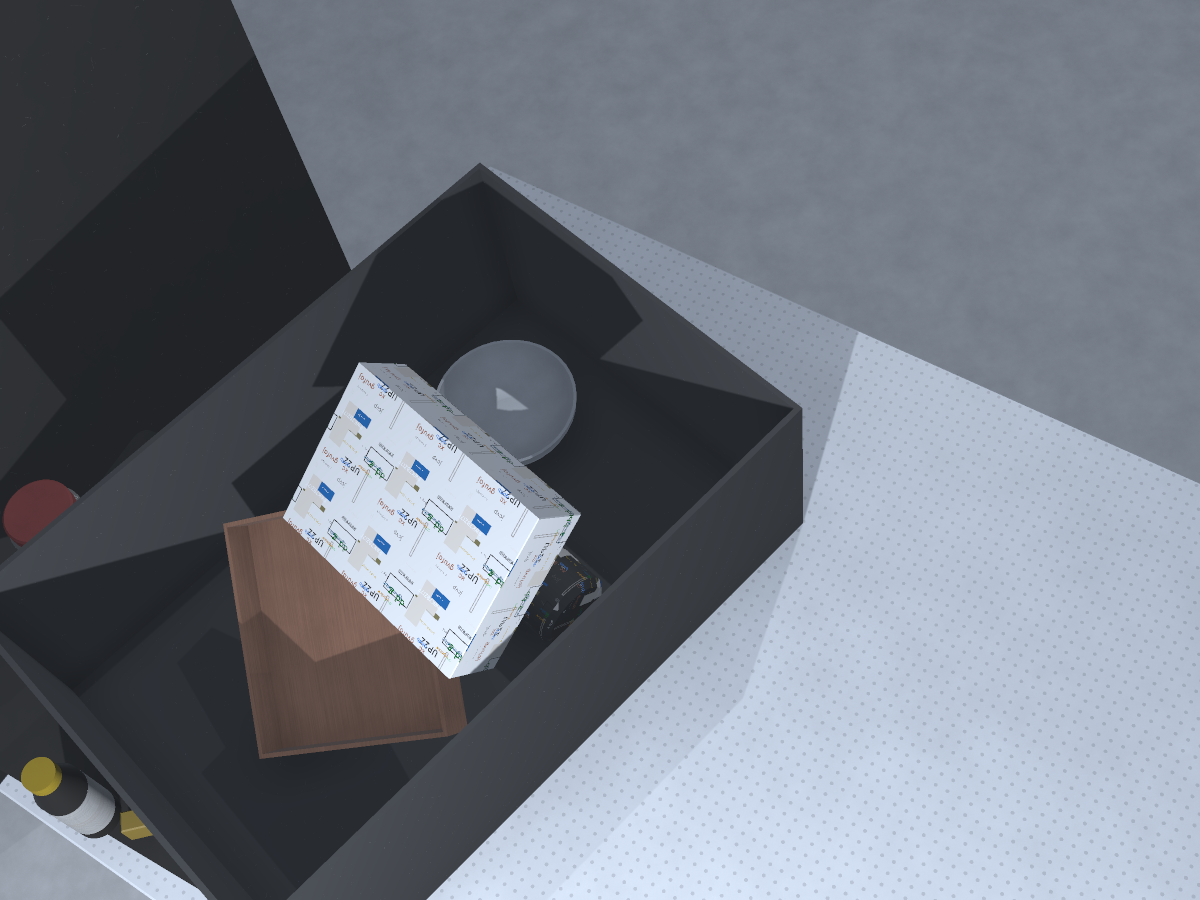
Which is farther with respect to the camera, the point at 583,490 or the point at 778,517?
the point at 583,490

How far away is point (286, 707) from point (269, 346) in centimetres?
32.9

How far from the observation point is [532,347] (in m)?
1.552

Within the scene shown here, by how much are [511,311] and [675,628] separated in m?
0.419

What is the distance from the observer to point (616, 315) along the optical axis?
144.2cm

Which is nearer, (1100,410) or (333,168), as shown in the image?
(1100,410)

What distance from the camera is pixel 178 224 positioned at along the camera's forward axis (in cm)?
187.0

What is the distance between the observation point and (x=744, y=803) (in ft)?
4.436

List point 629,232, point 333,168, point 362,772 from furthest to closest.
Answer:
point 333,168, point 629,232, point 362,772

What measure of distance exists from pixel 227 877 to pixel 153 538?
31.4 centimetres

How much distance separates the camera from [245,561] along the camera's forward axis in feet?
4.657

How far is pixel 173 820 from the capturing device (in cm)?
132.0

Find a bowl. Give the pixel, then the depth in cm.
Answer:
(514, 395), 157.0 cm

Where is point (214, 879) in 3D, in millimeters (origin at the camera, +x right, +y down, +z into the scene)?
(-306, 341, 1231)

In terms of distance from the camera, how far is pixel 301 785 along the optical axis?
1.404 m

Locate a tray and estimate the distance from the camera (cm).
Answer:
[326,653], 139.2 cm

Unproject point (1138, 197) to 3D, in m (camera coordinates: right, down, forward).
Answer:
(0.864, -0.405, 2.484)

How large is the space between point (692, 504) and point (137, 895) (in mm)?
1117

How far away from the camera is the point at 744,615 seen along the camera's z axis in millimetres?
1436
